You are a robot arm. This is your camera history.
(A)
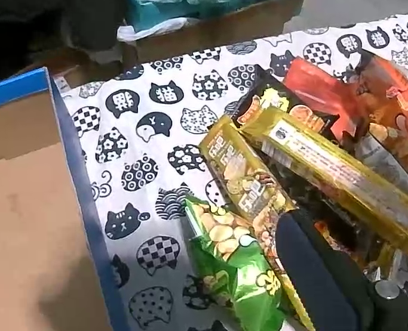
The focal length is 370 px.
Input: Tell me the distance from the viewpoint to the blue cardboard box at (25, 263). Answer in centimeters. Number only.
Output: 32.1
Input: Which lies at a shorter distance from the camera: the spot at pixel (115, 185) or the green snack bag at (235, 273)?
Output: green snack bag at (235, 273)
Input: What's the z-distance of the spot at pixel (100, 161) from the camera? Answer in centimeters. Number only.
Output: 37.4
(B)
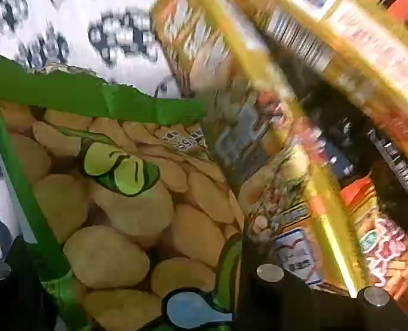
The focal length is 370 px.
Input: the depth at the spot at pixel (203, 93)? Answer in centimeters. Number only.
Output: 15.8
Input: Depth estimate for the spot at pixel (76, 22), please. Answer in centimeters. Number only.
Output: 17.7
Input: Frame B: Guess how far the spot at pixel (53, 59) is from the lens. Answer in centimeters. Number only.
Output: 17.4
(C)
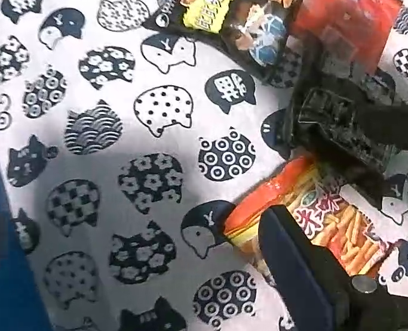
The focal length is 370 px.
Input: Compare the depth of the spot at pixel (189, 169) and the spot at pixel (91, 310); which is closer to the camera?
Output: spot at pixel (91, 310)
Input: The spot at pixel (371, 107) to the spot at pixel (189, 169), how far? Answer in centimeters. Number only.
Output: 12.5
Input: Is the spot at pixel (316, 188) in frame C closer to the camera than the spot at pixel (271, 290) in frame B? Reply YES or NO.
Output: NO
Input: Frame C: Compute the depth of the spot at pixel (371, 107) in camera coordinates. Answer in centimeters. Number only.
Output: 15.2
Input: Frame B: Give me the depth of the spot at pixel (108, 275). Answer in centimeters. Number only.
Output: 7.1
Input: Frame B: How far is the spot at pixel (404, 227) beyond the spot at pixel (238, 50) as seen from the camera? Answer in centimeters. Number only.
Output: 2.3
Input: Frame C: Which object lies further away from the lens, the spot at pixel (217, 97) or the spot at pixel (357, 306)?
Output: spot at pixel (217, 97)
